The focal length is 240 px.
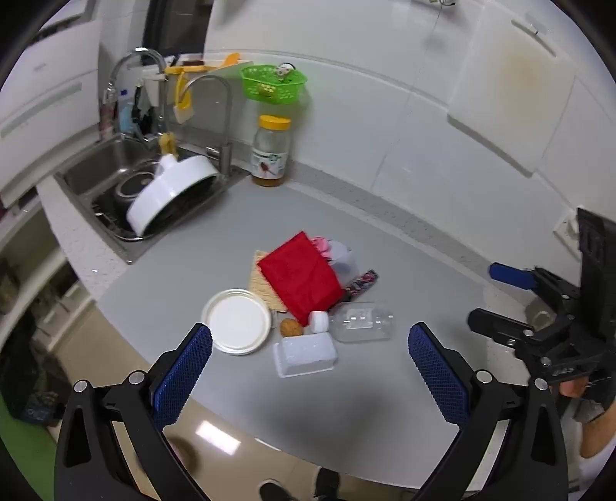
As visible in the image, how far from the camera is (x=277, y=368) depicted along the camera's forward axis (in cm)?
29.8

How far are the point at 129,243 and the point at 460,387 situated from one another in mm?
518

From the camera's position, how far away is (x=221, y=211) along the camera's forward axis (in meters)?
0.478

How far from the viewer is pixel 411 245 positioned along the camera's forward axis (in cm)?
55.3

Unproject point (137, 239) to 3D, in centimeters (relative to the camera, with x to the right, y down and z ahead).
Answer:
(-34.5, -4.2, 37.7)

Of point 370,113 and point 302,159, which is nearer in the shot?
point 370,113

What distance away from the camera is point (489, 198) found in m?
0.423

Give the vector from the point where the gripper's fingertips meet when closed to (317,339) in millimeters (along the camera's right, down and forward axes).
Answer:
(9, 70, 173)

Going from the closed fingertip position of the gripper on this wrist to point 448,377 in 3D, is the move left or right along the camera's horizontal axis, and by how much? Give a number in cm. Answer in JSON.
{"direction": "right", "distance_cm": 4.9}

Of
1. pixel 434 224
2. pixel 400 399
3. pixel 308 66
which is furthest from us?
pixel 434 224

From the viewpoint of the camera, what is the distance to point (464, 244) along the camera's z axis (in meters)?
0.517

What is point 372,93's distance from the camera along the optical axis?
0.403 metres

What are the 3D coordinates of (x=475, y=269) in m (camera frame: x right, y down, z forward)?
(0.450, 0.024, 0.536)

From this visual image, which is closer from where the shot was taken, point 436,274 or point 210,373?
point 210,373

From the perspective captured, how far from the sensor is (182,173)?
35.9 cm

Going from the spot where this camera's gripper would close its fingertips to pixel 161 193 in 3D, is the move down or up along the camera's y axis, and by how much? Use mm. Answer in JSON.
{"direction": "up", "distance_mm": 152}

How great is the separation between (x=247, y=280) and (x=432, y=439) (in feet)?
1.321

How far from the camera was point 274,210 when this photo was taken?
0.515 metres

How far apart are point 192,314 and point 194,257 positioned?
0.370 feet

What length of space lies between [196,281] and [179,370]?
314 mm

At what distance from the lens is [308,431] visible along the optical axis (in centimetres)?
24.7

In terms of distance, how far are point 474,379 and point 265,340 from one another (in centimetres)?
29.7

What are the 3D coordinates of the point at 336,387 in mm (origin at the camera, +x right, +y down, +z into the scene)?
(35, 177, 296)

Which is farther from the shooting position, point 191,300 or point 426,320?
point 426,320

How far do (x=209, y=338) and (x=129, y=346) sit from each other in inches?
10.81

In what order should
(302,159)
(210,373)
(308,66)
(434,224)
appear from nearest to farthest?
(210,373) < (308,66) < (434,224) < (302,159)

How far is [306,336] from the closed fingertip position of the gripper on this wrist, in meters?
0.184
